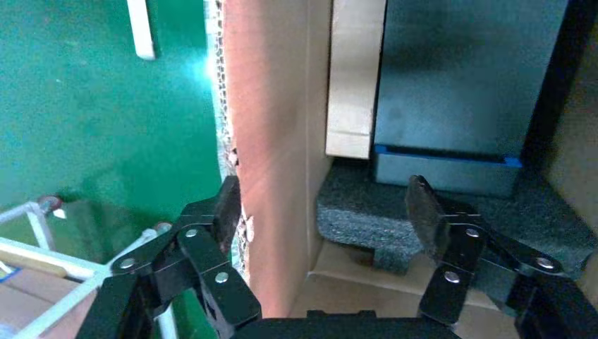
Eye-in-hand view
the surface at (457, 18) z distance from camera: 0.310 m
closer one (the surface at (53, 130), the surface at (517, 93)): The surface at (517, 93)
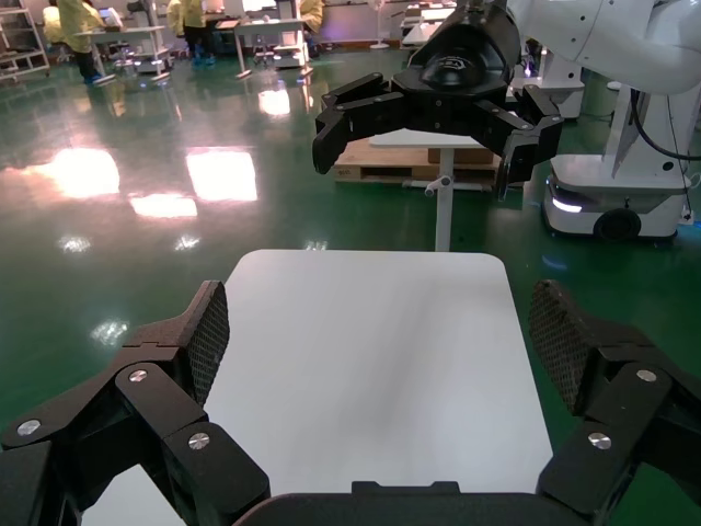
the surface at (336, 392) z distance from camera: 0.705 m
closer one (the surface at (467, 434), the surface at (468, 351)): The surface at (467, 434)
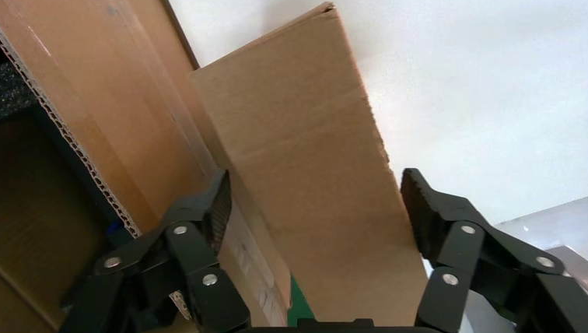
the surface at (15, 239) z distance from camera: 0.397 m
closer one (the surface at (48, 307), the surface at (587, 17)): The surface at (587, 17)
